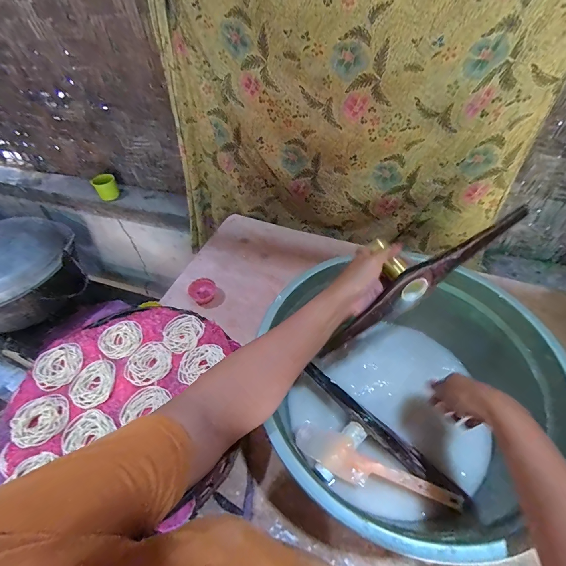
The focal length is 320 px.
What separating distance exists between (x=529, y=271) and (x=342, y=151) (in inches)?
23.92

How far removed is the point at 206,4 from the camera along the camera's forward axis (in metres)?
0.618

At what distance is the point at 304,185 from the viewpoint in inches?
33.33

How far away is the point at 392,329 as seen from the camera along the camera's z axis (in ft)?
2.087

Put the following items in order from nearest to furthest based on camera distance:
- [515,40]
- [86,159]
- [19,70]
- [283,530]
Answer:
[283,530], [515,40], [19,70], [86,159]

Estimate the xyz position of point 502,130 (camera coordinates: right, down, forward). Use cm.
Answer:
(44.4, -30.9, 64.4)

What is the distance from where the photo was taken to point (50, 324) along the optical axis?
1225 millimetres

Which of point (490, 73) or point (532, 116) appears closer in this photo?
point (490, 73)

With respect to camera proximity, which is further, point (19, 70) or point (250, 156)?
point (19, 70)

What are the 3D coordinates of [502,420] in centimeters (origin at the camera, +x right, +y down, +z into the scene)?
(23.7, 14.8, 34.4)

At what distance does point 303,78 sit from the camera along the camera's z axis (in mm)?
653

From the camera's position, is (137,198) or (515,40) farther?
(137,198)

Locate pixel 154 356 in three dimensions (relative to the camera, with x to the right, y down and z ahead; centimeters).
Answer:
(-22.3, 12.7, 55.2)

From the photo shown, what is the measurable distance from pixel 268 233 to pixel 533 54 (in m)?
0.624

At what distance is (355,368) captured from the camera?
59.6 cm

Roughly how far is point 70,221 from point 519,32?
4.990 ft

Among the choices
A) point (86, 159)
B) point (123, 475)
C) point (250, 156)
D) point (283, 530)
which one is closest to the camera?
point (123, 475)

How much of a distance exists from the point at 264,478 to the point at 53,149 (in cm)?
152.6

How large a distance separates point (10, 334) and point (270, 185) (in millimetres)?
1114

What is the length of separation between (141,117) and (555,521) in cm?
125.1

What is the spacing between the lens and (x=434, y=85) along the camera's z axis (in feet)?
1.909

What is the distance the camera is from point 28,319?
111.9 cm

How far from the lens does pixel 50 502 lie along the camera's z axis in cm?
21.4
